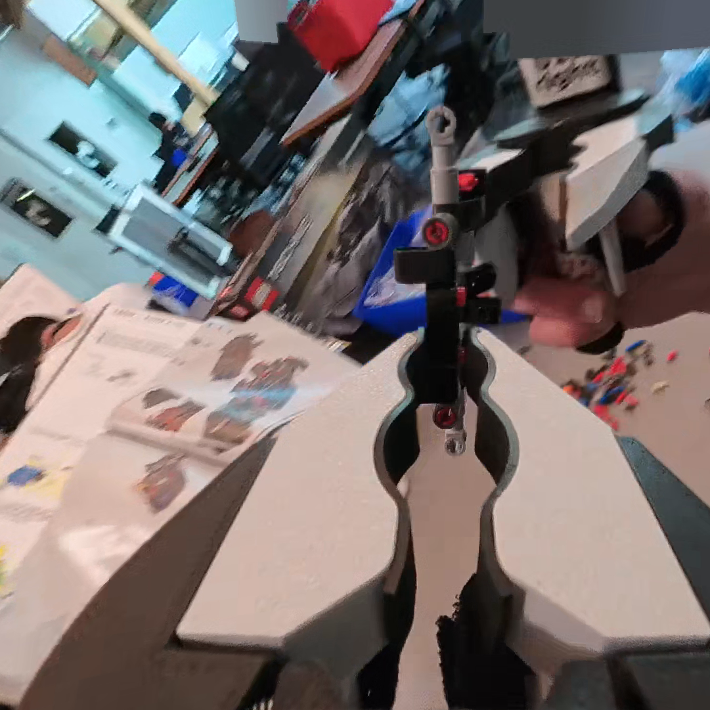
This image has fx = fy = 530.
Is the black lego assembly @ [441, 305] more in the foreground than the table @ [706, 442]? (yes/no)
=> Yes
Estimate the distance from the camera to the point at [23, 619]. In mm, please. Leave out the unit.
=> 554
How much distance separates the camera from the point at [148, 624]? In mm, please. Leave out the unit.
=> 68
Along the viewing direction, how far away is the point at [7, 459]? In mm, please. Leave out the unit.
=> 676
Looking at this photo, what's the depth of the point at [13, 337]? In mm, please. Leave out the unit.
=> 2239
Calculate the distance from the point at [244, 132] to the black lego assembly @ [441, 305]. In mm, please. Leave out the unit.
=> 4499
